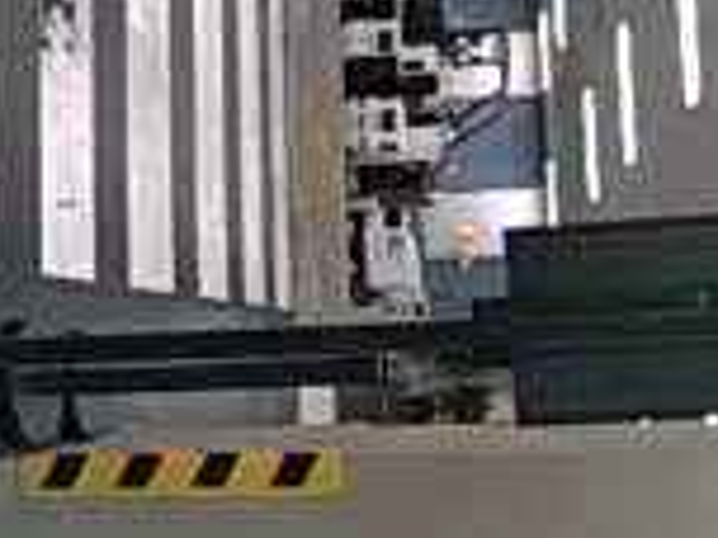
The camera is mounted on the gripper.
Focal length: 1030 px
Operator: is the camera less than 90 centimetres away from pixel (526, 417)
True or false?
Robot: False
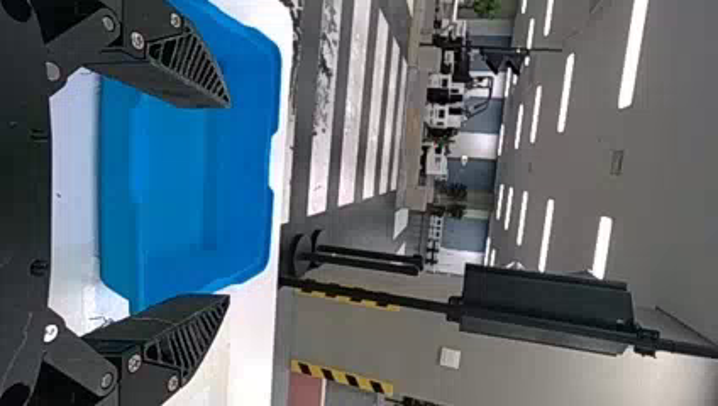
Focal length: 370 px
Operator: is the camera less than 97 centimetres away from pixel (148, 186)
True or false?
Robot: True
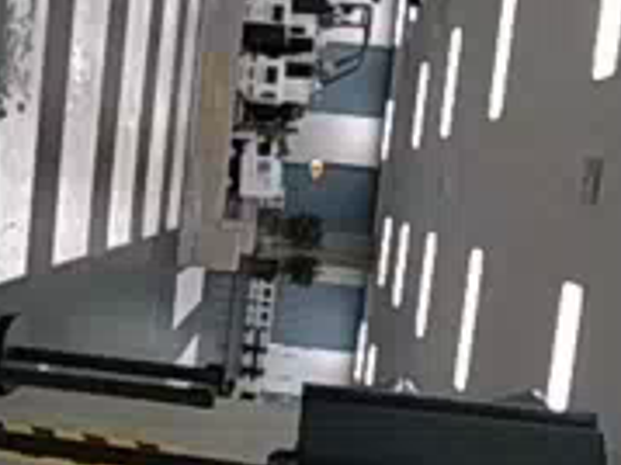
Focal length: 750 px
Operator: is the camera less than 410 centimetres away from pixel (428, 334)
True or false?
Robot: False
